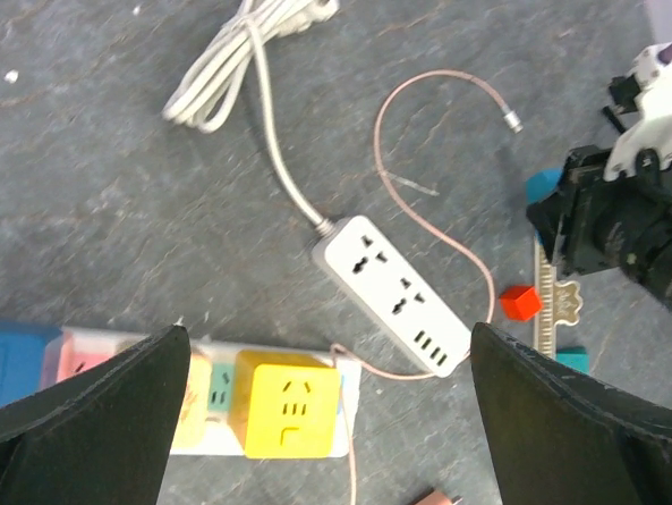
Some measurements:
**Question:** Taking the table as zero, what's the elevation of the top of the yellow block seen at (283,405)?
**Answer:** 9.1 centimetres.

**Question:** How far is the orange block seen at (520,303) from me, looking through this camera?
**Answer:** 46.1 centimetres.

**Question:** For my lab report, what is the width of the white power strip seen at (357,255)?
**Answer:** 5.3 centimetres.

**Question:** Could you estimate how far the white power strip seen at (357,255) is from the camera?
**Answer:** 39.2 centimetres.

